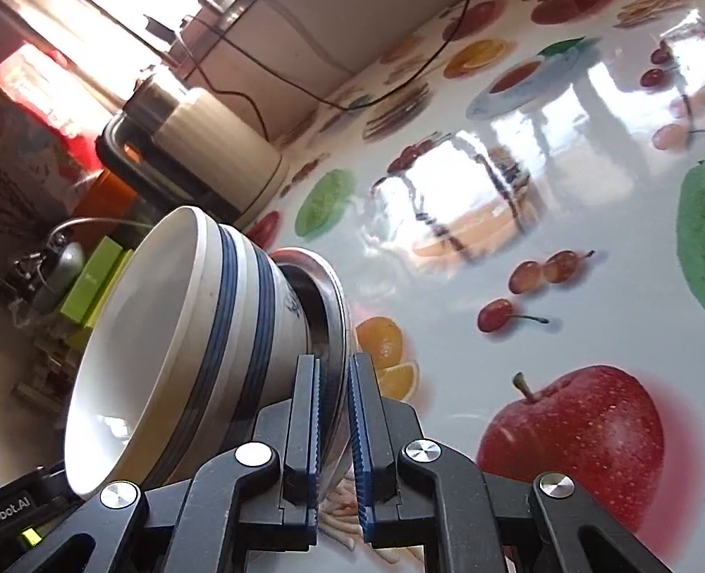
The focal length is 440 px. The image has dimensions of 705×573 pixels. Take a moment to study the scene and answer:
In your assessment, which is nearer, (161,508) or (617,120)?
(161,508)

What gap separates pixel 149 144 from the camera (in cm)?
48.8

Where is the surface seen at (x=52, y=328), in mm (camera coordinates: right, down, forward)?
(-701, 114, 842)

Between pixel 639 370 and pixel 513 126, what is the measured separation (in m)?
0.202

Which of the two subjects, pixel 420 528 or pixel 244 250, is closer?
pixel 420 528

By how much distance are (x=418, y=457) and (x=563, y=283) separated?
0.148 metres

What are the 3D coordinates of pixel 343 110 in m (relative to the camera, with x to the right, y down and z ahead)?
(-0.010, -0.244, 0.568)

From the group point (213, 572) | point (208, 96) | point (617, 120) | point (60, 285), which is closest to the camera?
point (213, 572)

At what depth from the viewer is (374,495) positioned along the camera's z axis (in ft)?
0.245

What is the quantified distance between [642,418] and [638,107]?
17.9 cm

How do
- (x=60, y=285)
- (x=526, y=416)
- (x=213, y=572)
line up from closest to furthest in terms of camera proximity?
(x=213, y=572), (x=526, y=416), (x=60, y=285)

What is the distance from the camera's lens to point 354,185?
41.1 centimetres

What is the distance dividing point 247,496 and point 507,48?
1.357 feet

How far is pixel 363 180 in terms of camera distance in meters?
0.403

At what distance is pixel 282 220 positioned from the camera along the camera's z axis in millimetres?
490

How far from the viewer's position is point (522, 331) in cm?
19.8

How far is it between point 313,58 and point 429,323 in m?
0.544

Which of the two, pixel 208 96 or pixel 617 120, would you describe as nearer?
pixel 617 120

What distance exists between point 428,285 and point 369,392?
16.9 centimetres

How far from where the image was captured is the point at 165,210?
1.599 ft

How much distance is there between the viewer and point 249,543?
2.66 inches

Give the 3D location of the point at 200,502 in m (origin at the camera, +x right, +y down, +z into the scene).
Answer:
(-0.025, 0.038, 0.065)

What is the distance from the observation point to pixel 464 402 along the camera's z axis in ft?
0.657
